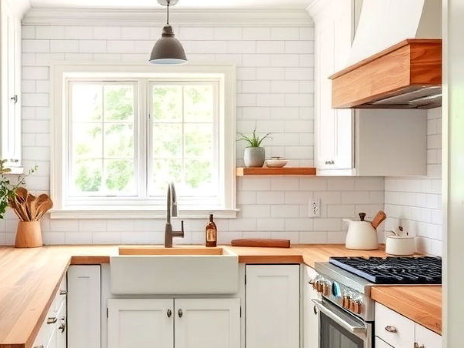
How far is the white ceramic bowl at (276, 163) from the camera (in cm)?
455.1
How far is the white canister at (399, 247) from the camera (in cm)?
392.2
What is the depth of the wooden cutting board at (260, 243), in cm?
452.3
